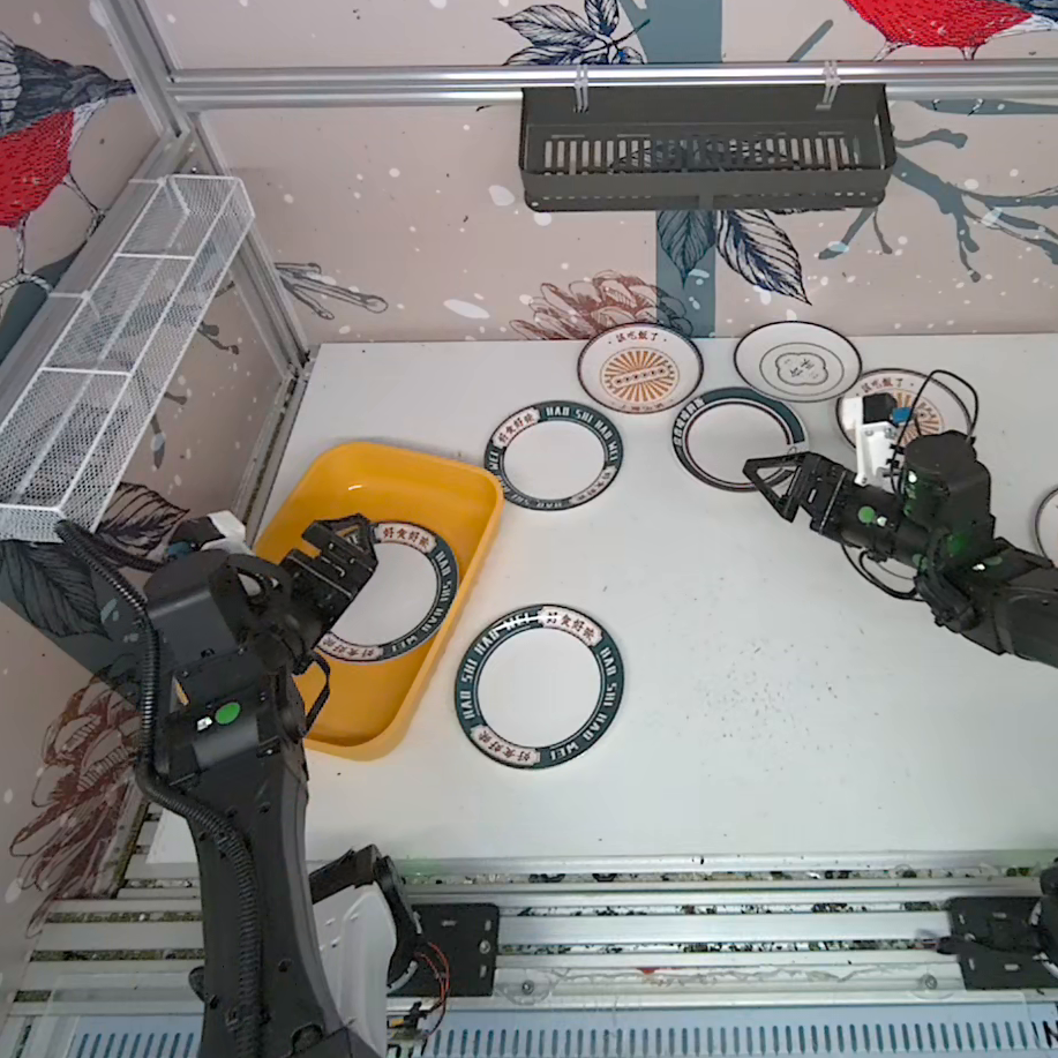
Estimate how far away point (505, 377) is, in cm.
122.5
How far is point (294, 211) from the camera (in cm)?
108.2
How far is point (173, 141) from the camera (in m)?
0.959
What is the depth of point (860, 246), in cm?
115.3
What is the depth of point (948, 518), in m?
0.672
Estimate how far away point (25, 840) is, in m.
0.747
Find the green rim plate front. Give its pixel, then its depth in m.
(537, 687), 0.897 m
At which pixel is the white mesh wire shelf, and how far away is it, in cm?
(107, 347), 80.2 cm
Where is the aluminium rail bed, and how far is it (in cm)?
(100, 928), 77.4 cm
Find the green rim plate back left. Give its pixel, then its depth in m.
(547, 455), 1.103 m
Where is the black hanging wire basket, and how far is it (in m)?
(594, 149), 1.076 m
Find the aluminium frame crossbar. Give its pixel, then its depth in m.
(199, 83), 0.931 m
